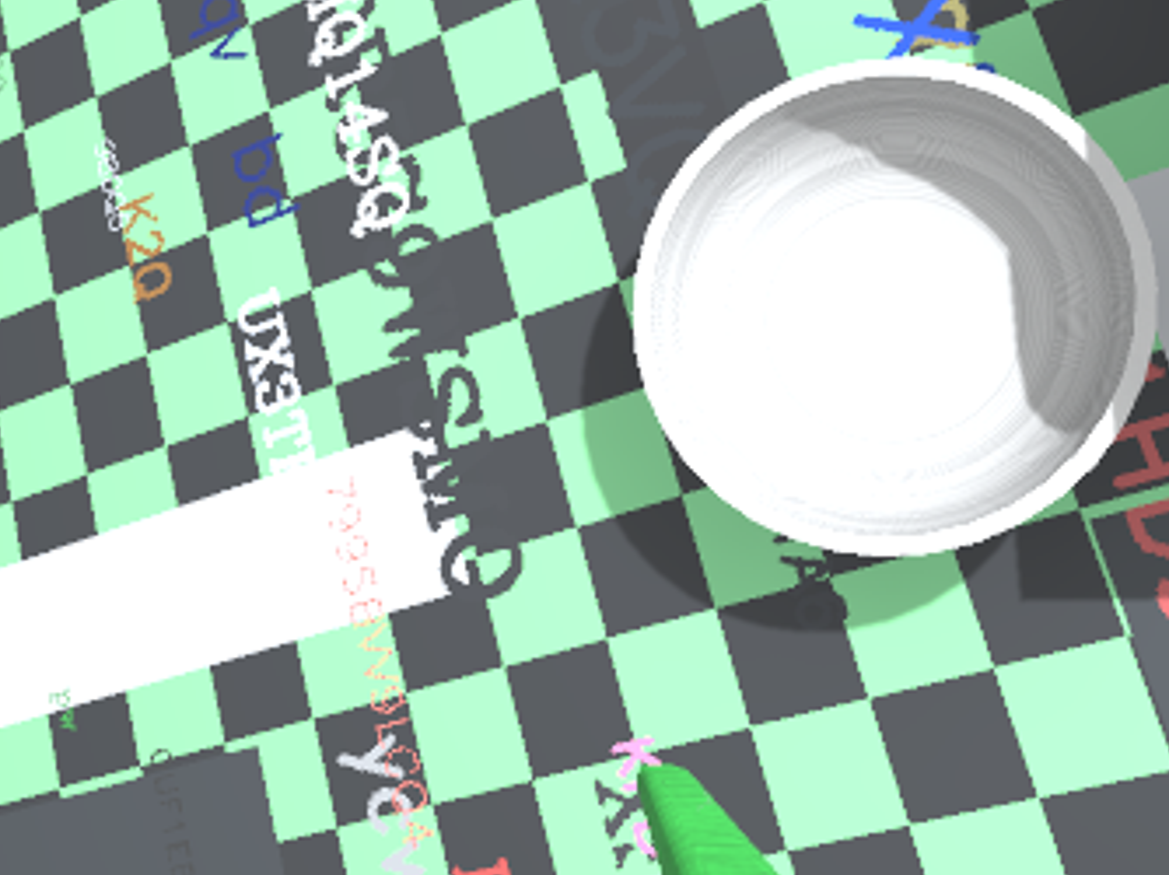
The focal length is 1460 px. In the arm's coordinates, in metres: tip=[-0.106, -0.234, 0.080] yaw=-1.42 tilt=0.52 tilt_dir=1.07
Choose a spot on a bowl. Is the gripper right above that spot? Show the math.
Bowl: pixel (894, 306)
Going straight down, the gripper lands at: (664, 684)
Error right in the image ≈ 0.042 m
Error up in the image ≈ 0.066 m
Image right, in the arm's axes = (cos(yaw), sin(yaw)) = (cos(-1.42), sin(-1.42)) = (0.150, -0.989)
Image up, in the arm's axes = (-sin(yaw), cos(yaw)) = (0.989, 0.150)
Move = error right × image right + error up × image up = 0.042 × (0.150, -0.989) + 0.066 × (0.989, 0.150) = (0.072, -0.032) m
Goal = tip + move = (-0.106, -0.234) + (0.072, -0.032) = (-0.034, -0.266) m
Length of the move = √(0.072² + (-0.032)²) = 0.079 m
Lined up (within 0.02 m)? 0.079 ≥ 0.02, so no
